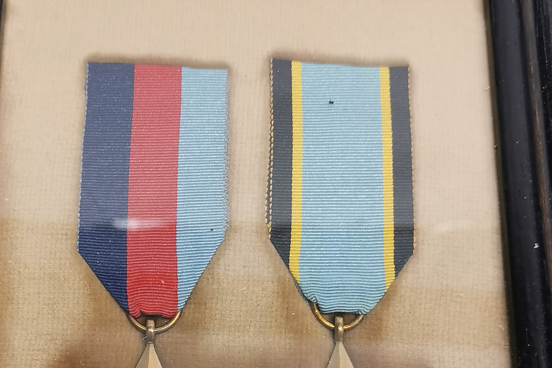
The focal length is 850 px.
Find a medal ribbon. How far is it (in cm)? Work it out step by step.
Location: (152, 181)
Endpoints: (146, 312), (160, 66)
Size in the image = sqrt((160 - 146)^2 + (312 - 66)^2) = 246 px
Real size ≈ 5.8 cm
Depth = focal length * real size / size in the image = 850 * 5.8 / 246 = 20.0 cm
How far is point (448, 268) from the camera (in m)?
0.20
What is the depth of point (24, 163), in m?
0.20
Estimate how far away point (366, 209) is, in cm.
19.8
